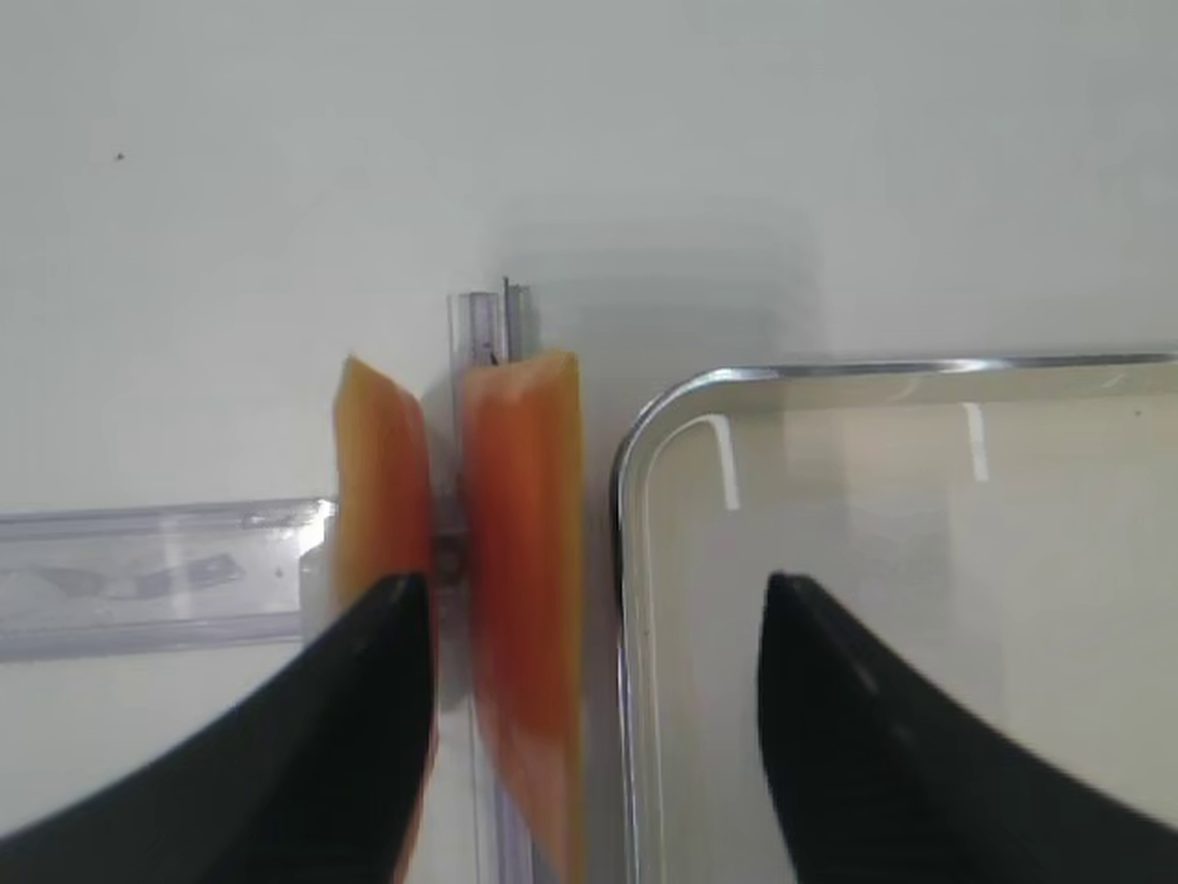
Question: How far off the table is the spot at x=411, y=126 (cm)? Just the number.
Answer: 0.0

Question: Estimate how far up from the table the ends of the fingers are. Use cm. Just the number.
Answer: 10.7

